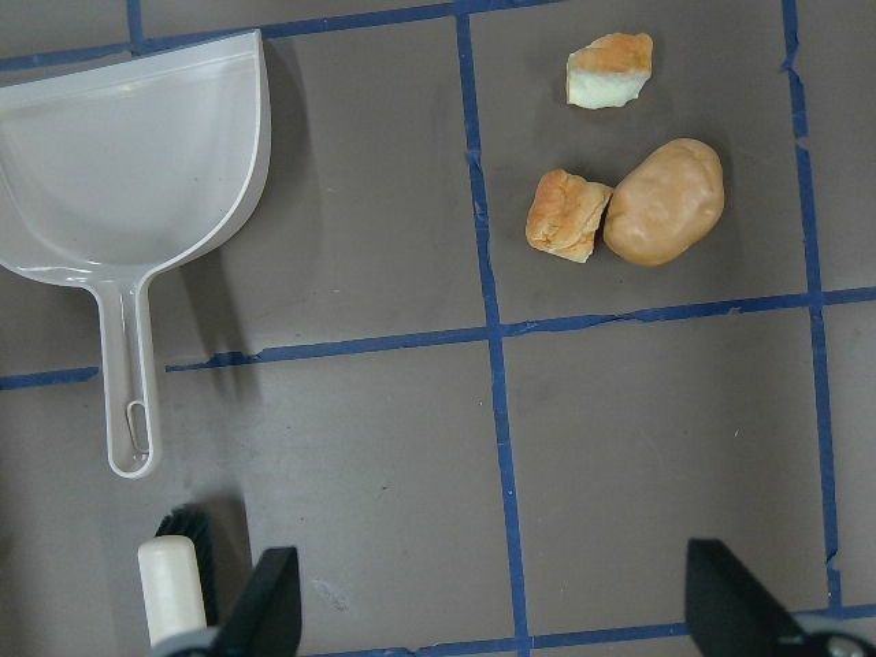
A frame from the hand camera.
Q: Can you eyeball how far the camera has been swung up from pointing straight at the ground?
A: 3°
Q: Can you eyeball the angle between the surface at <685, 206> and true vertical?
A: 83°
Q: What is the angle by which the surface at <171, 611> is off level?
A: 4°
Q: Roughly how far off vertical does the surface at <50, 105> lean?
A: 86°
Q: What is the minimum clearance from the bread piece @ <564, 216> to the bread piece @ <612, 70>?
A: 2 inches
